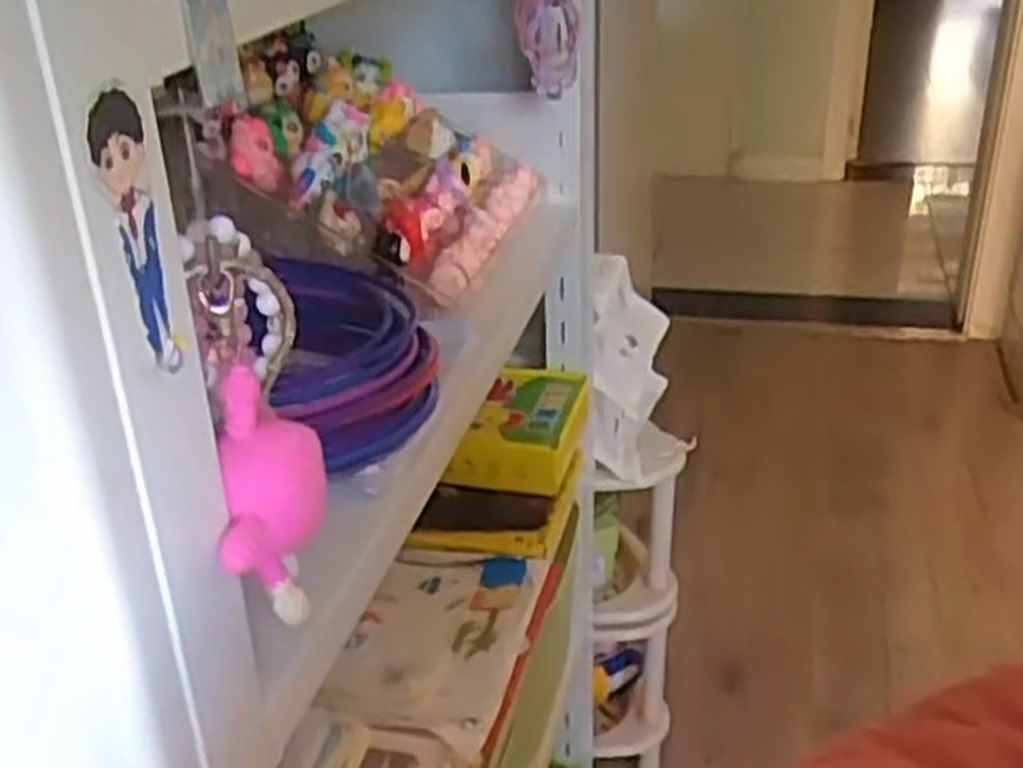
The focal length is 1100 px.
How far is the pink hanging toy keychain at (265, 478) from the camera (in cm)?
41.1
